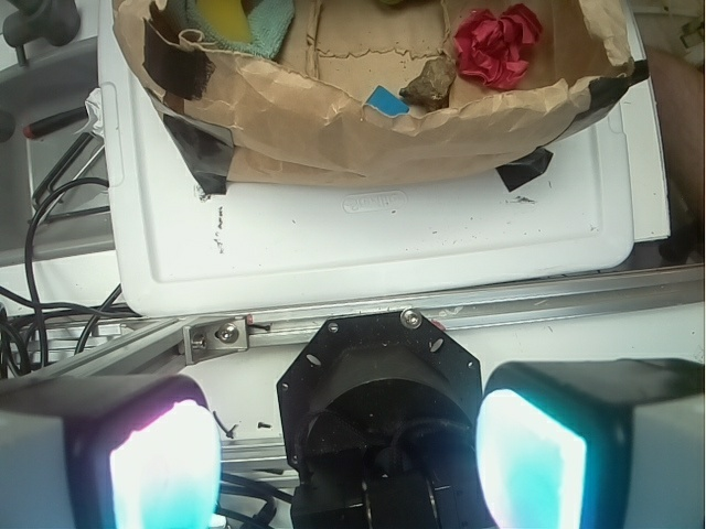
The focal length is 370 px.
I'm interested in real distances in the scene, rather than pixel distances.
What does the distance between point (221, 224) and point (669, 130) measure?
0.40 metres

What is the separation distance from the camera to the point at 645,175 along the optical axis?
29.0 centimetres

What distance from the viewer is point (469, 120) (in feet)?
0.56

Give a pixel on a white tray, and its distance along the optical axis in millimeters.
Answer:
(386, 237), 291 millimeters

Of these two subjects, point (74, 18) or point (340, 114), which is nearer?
point (340, 114)

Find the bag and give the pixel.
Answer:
(353,127)

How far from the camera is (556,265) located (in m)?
0.29

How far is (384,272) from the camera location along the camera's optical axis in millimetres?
290

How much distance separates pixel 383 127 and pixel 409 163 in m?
0.04

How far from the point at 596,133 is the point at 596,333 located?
166 mm

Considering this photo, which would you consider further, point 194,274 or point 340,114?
point 194,274

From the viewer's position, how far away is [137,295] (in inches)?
11.46

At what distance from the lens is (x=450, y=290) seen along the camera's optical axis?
0.29 meters

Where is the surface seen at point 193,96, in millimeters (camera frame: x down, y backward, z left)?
(-90, -185, 74)

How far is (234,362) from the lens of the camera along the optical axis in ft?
0.97

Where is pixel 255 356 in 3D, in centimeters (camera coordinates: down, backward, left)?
(7.1, -29.6, 6.5)

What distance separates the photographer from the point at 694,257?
28.7 centimetres

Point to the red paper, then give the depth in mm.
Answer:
(498, 44), 252 mm

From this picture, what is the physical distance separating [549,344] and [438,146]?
19.8cm
